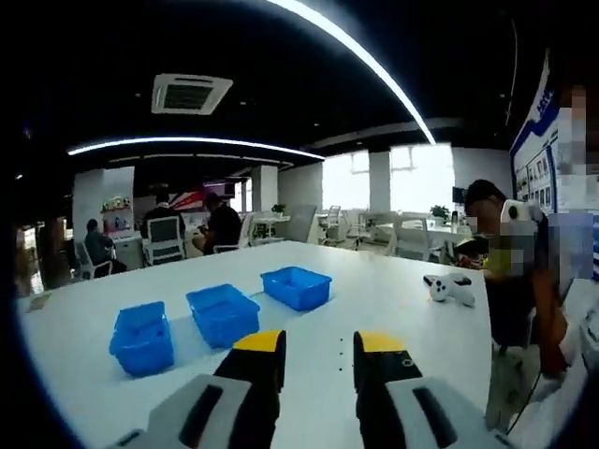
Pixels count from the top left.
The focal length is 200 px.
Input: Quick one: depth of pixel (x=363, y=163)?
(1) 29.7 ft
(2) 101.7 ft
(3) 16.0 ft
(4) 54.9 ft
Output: (3) 16.0 ft
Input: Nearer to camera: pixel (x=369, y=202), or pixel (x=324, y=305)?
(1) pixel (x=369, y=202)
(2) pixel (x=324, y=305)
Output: (2) pixel (x=324, y=305)
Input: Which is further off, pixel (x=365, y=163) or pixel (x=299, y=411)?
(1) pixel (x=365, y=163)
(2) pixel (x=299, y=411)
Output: (1) pixel (x=365, y=163)
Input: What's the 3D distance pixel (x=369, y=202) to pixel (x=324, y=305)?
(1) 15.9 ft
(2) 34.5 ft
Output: (1) 15.9 ft
